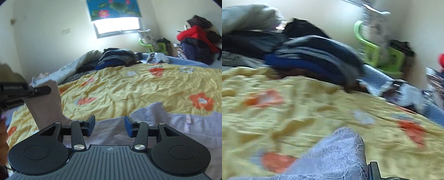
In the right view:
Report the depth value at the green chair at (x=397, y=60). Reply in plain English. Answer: It's 2426 mm away.
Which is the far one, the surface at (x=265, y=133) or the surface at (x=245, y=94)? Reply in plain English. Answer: the surface at (x=245, y=94)
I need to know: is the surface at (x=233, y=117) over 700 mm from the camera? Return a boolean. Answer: False
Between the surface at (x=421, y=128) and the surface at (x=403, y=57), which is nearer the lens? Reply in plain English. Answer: Closer: the surface at (x=421, y=128)
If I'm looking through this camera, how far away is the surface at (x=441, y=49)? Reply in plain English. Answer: I'd say 2429 mm.
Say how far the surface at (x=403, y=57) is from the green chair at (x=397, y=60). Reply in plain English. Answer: Close to 68 mm.
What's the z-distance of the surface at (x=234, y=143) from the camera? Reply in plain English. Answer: I'd say 350 mm.
